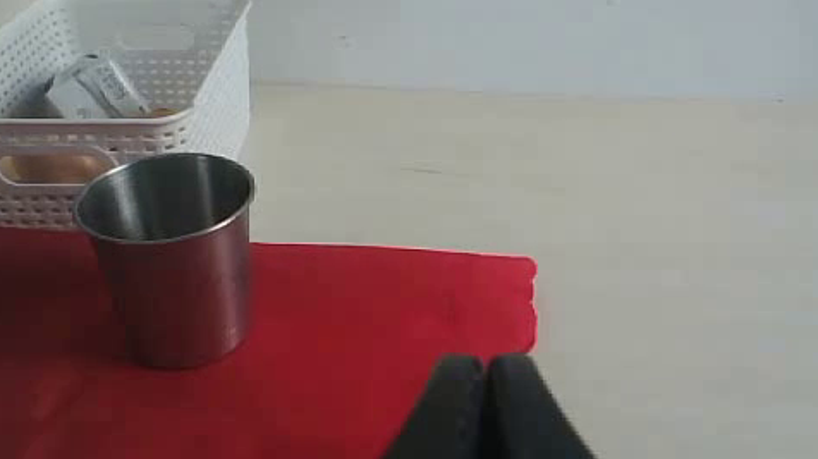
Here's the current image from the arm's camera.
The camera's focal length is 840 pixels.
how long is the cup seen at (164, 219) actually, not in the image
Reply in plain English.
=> The actual length of the cup seen at (164, 219) is close to 3.9 inches.
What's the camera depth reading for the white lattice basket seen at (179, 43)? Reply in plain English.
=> Looking through the camera, the white lattice basket seen at (179, 43) is about 24.7 inches away.
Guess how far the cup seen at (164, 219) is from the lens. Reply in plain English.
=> The cup seen at (164, 219) is at a depth of 16.4 inches.
